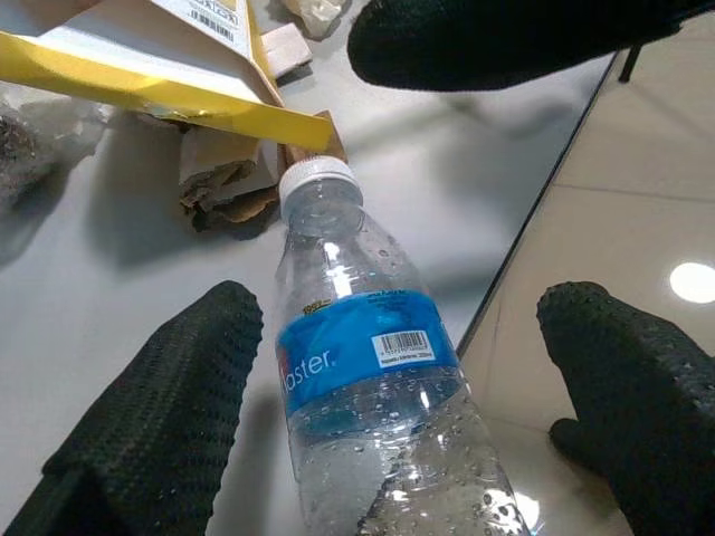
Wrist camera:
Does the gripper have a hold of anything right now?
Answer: No, its dark fingers are open and don't appear to be gripping anything.
Which is nearer to the camera, would you say: the bottle near (369, 380) or point (305, 191)?
Answer: the bottle near (369, 380)
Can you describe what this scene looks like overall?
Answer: A clear plastic bottle with a blue label and white cap is on a pale surface, with dark textured gripper fingers around it. Near the top left are a yellow and white cardboard piece, some torn brown cardboard and crumpled clear plastic. A shiny tiled floor shows on the right.
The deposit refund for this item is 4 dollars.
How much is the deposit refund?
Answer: 4 dollars
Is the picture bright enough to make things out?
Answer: Yes, it is well lit, with some bright reflections on the shiny floor.
